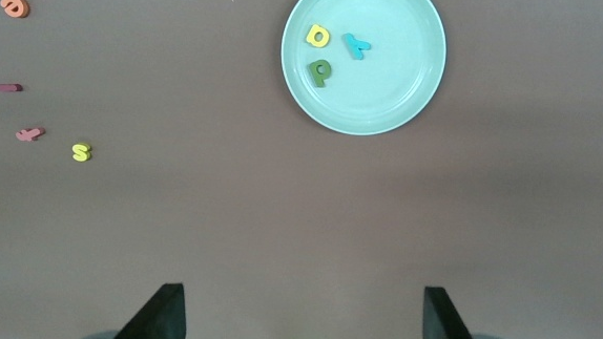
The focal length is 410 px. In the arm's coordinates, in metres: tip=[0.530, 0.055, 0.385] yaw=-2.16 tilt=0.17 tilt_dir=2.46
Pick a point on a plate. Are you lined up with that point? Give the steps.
Plate: at (368, 90)
Where the gripper would land: (327, 111)
Offset right in the picture ~ 0.052 m
Offset up in the picture ~ 0.024 m
Picture right, in the arm's axes = (cos(yaw), sin(yaw)) = (cos(-2.16), sin(-2.16)) = (-0.556, -0.831)
Picture up, in the arm's axes = (-sin(yaw), cos(yaw)) = (0.831, -0.556)
Move = offset right * picture right + offset up * picture up = 0.052 * (-0.556, -0.831) + 0.024 * (0.831, -0.556) = (-0.009, -0.057) m
Goal = tip + move = (0.530, 0.055) + (-0.009, -0.057) = (0.521, -0.002) m
Length of the move = sqrt((-0.009)**2 + (-0.057)**2) = 0.058 m
Lined up (within 0.02 m)? 0.058 >= 0.02, so no
